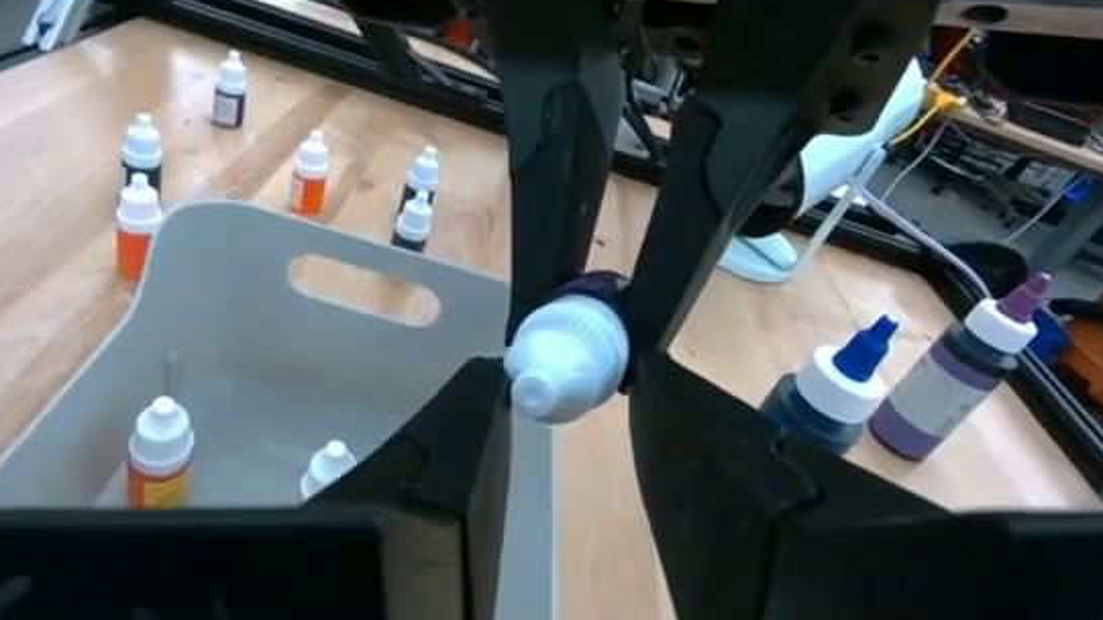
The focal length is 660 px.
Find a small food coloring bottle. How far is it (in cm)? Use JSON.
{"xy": [229, 92], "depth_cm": 42.2}
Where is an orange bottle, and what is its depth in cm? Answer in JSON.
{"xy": [139, 217], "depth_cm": 28.6}
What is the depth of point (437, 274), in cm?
23.8
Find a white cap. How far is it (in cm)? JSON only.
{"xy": [569, 351], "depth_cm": 9.5}
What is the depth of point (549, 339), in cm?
9.6
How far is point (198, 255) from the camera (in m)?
0.228
